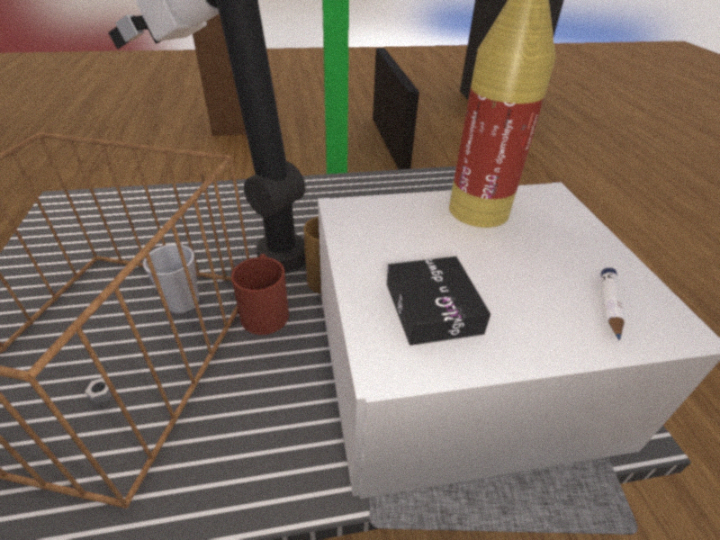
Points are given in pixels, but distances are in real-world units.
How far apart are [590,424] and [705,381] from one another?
4.728ft

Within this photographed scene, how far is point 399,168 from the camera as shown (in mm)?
2567

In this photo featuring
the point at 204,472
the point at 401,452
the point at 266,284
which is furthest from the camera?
the point at 266,284

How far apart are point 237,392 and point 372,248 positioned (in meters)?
0.253

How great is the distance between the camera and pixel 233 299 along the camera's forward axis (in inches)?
27.08

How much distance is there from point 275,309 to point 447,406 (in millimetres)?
310

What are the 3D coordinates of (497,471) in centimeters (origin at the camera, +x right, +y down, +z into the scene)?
(14.8, 21.8, 48.2)

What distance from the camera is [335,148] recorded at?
7.504 feet

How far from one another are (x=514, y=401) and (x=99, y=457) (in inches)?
17.54

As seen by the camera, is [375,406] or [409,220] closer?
[375,406]

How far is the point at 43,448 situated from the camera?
394 millimetres

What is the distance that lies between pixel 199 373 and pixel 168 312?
0.425ft

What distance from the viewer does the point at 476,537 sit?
1.128 meters

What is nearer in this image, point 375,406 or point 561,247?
point 375,406

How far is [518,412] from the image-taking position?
1.331 ft

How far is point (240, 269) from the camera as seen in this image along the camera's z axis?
0.624m

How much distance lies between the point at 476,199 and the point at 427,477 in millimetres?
309

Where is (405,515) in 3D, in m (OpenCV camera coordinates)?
(0.047, 0.251, 0.457)

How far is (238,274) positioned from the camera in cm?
62.4

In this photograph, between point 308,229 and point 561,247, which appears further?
point 308,229

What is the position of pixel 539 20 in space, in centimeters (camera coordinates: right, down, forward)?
(16.4, -22.8, 40.8)

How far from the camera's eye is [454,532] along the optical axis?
1.136 metres

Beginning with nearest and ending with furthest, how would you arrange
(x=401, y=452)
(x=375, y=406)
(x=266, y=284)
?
(x=375, y=406)
(x=401, y=452)
(x=266, y=284)
